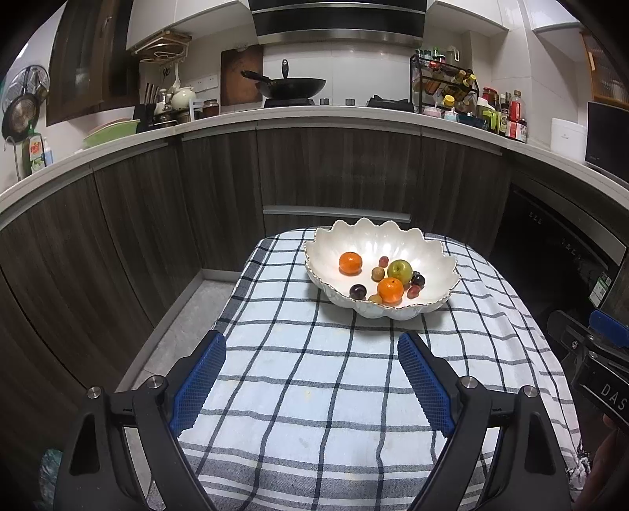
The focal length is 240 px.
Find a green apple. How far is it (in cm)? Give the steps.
Location: (399, 269)
Edge pixels: (389, 264), (412, 278)
Size in the image = sqrt((412 - 389)^2 + (278 - 264)^2) = 27 px
True size ≈ 4.8 cm
Depth = focal length * true size / size in the image = 240 * 4.8 / 27 = 42.7 cm
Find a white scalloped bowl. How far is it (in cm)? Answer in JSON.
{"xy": [428, 251], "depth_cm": 46.2}
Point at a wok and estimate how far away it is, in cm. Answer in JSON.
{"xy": [291, 87], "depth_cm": 80.3}
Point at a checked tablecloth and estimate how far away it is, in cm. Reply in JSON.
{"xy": [314, 372], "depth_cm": 29.3}
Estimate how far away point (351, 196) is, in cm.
86.6
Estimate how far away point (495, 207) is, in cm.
75.8
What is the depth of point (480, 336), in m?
0.316
